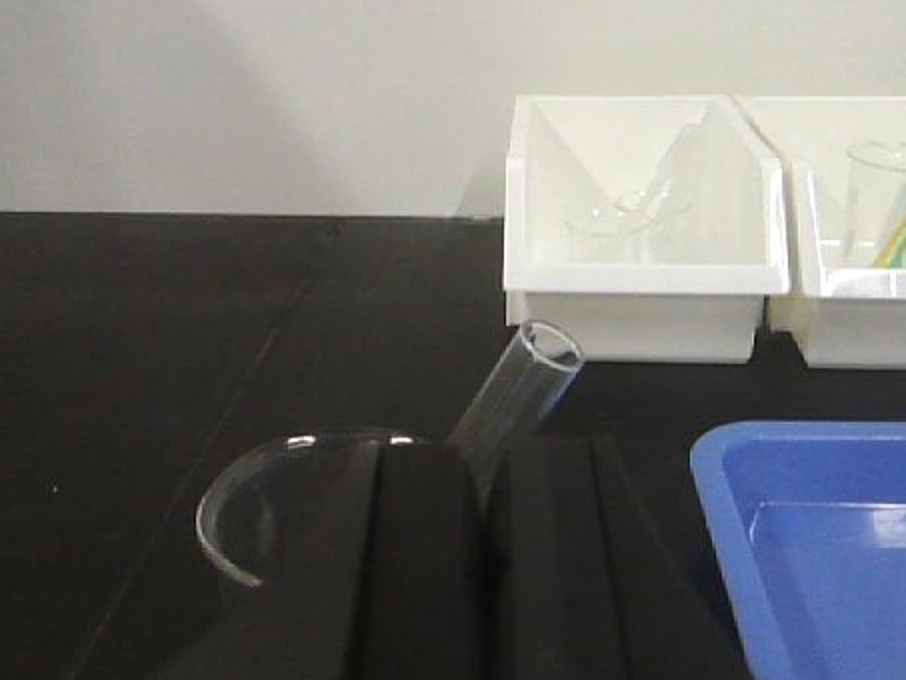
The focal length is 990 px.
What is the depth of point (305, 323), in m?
0.629
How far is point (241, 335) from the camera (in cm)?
61.5
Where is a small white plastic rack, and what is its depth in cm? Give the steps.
Pixel: (681, 287)
Edges: (505, 229), (785, 229)
Apparent size = 785 - 505 = 280 px
Physical size: about 15.2 cm
Depth = focal length * physical size / apparent size = 990 * 15.2 / 280 = 53.7 cm
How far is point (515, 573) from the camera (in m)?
0.085
